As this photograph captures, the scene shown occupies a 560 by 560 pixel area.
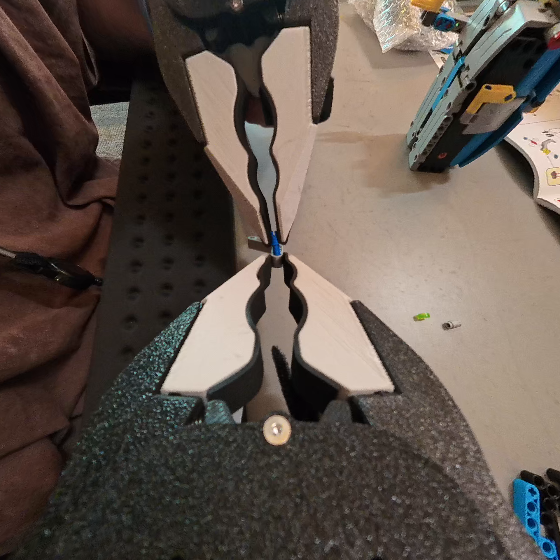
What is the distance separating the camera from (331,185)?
9.31 inches

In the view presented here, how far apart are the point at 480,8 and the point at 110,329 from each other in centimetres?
34.9

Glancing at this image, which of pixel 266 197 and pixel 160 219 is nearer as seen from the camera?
pixel 160 219

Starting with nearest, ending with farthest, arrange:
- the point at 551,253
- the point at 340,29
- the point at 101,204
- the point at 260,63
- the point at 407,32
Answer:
the point at 260,63, the point at 551,253, the point at 101,204, the point at 407,32, the point at 340,29

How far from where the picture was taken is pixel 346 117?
0.893 ft

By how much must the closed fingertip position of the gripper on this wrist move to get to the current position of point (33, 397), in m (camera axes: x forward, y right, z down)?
(0.009, -0.168, 0.096)

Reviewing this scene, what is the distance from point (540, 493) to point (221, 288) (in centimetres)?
22.8

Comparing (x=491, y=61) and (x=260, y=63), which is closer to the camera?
(x=260, y=63)

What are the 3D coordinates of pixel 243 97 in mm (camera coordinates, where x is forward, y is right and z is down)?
(126, -20, -98)

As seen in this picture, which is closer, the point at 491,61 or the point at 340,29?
the point at 491,61

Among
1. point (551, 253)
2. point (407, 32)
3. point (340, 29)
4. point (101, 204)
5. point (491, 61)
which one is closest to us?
point (491, 61)

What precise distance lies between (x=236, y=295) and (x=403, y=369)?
0.213ft

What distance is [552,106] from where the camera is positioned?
0.270 meters

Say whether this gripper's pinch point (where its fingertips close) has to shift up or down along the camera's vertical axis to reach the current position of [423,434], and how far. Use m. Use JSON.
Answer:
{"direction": "down", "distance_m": 0.051}

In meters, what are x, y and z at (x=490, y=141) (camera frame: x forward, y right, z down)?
(0.208, 0.186, -0.123)

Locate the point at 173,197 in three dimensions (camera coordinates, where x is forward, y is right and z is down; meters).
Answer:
(0.204, -0.093, -0.071)

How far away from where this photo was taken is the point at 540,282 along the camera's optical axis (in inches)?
7.84

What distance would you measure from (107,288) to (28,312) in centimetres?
5.7

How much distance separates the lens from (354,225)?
220 millimetres

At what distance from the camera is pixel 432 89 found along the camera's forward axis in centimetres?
21.7

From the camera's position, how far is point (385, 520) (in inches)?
1.56

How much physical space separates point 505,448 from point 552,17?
0.269 meters

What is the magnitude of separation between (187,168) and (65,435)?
238 mm

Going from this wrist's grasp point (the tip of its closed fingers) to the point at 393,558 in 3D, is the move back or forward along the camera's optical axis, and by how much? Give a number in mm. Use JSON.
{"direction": "back", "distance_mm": 116}

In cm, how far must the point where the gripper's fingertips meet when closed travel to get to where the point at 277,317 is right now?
5.7

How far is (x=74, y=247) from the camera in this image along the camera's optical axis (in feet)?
0.676

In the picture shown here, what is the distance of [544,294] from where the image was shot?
0.640 ft
